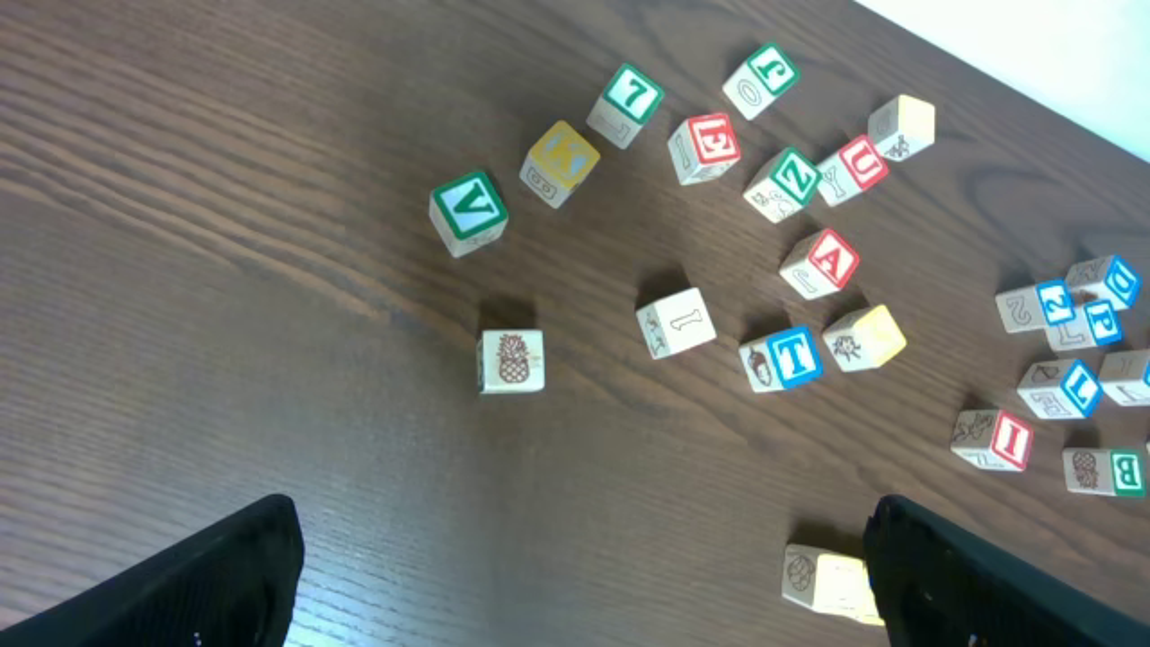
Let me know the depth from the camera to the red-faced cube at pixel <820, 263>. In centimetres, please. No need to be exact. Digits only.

35

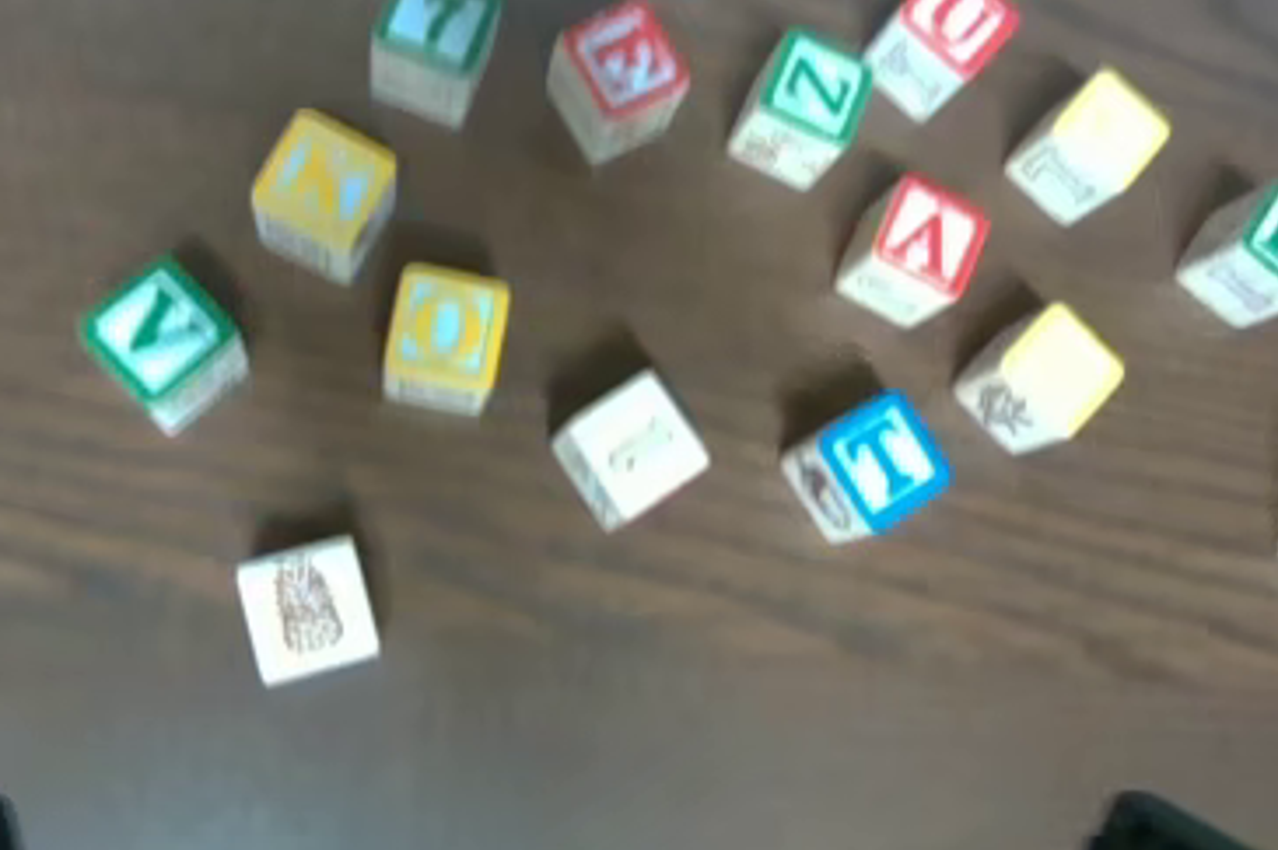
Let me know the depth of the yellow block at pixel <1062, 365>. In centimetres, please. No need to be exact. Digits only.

33

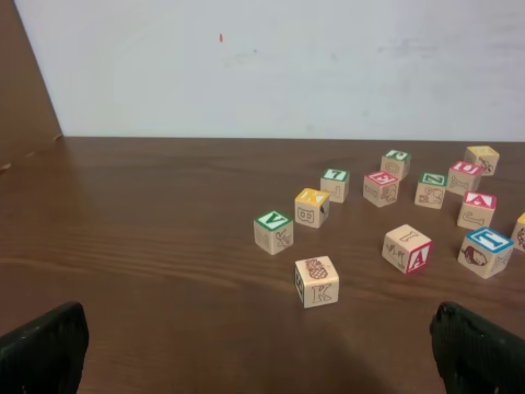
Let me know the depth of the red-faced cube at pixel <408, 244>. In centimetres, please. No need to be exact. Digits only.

32

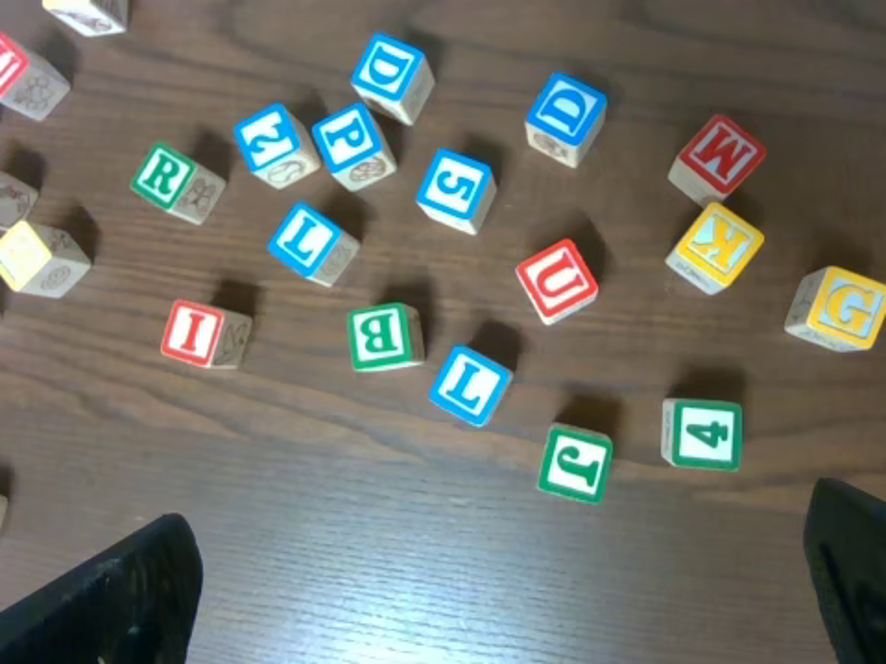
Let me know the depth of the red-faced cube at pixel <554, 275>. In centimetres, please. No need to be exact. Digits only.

29

